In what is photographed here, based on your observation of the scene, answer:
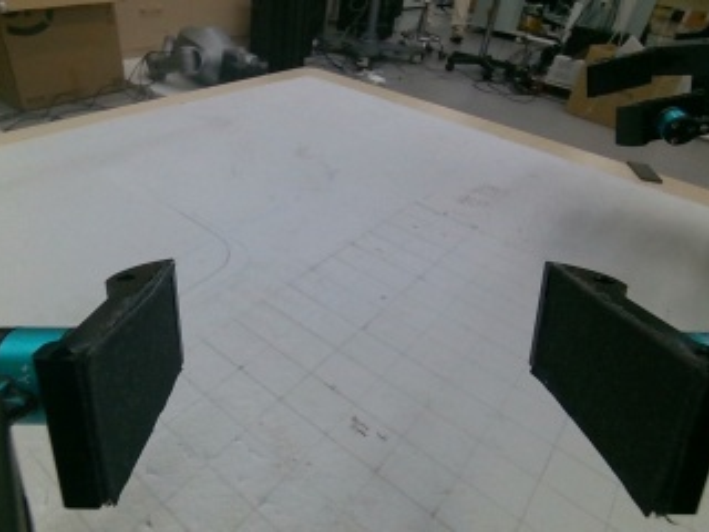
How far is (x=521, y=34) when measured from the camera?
136.70 inches

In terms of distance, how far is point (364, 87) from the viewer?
0.649 meters

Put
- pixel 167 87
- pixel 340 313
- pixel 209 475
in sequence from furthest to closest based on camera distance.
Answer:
pixel 167 87, pixel 340 313, pixel 209 475

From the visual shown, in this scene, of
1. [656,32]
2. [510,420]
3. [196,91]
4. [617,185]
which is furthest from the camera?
[656,32]

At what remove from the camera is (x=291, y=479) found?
16.9cm

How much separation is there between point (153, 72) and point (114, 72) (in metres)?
0.236

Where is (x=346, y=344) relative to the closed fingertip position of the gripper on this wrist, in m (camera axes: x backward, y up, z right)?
(-0.114, -0.031, -0.004)

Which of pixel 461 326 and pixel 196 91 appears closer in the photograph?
pixel 461 326

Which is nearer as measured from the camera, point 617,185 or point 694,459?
point 694,459

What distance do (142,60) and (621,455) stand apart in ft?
9.512

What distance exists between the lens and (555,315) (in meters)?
0.100

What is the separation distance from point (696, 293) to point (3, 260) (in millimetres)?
402

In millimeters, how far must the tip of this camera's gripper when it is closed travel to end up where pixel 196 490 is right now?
100

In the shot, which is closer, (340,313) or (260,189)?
(340,313)

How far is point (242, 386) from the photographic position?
19.7 centimetres

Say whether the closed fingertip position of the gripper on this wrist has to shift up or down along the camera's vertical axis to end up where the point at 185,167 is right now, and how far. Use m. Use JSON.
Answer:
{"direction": "up", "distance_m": 0.080}

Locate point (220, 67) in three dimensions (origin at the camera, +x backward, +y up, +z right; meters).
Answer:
(-2.371, 1.007, -0.682)

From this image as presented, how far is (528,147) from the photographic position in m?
0.486

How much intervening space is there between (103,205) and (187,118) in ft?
0.544

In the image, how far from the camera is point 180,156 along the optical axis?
361 mm

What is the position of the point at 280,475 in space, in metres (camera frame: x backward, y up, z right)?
(-0.169, -0.075, -0.027)

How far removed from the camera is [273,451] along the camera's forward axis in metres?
0.176

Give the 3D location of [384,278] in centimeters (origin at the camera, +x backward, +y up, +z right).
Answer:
(-27.4, -0.7, 1.6)

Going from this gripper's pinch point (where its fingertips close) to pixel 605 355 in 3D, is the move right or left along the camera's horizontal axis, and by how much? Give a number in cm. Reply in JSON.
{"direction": "right", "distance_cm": 4.2}

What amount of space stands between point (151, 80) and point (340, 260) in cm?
260.8

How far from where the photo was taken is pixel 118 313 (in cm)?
7.2

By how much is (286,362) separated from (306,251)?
88 millimetres
